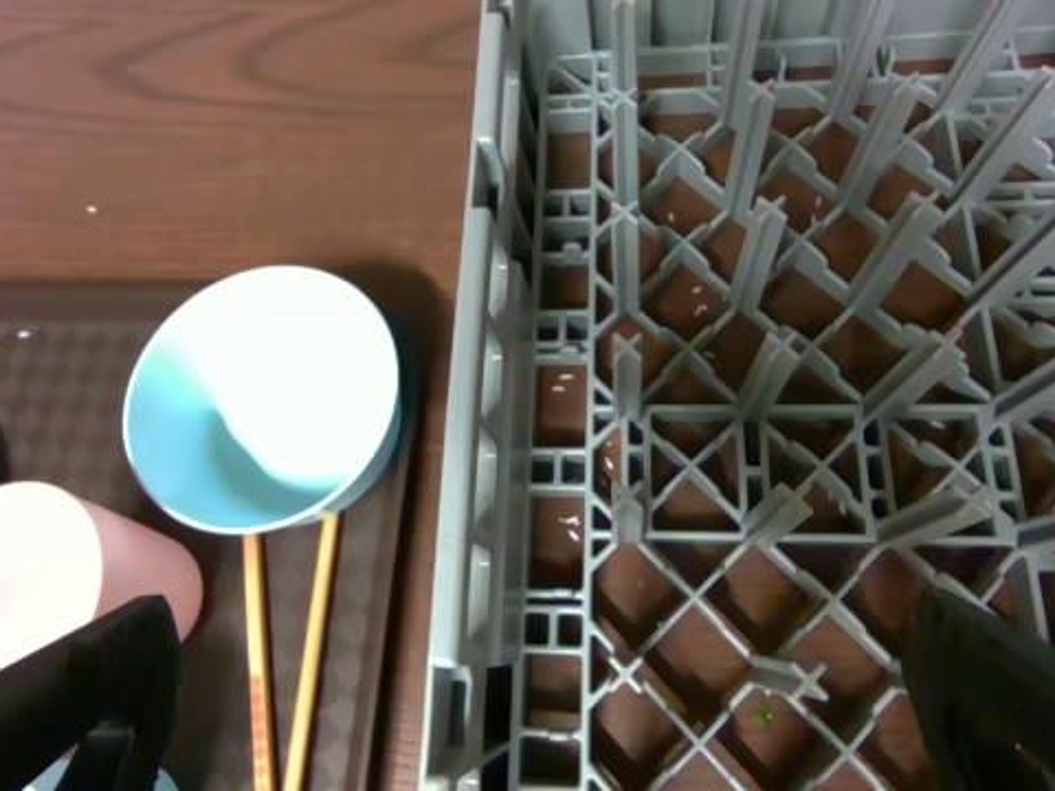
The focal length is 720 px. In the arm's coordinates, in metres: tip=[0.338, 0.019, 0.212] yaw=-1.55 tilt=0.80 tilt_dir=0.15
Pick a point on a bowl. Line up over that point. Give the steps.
Bowl: pixel (264, 381)
Spot straight below the gripper: (610, 662)
Error right in the image ≈ -0.162 m
Error up in the image ≈ 0.125 m
Image right, in the arm's axes = (cos(yaw), sin(yaw)) = (cos(-1.55), sin(-1.55)) = (0.021, -1.000)
Image up, in the arm's axes = (-sin(yaw), cos(yaw)) = (1.000, 0.021)
Move = error right * image right + error up * image up = -0.162 * (0.021, -1.000) + 0.125 * (1.000, 0.021) = (0.122, 0.165) m
Target = tip + move = (0.338, 0.019) + (0.122, 0.165) = (0.460, 0.184) m
Distance to move = sqrt(0.122^2 + 0.165^2) = 0.205 m
Lined up before moving (within 0.02 m)? 0.205 >= 0.02, so no
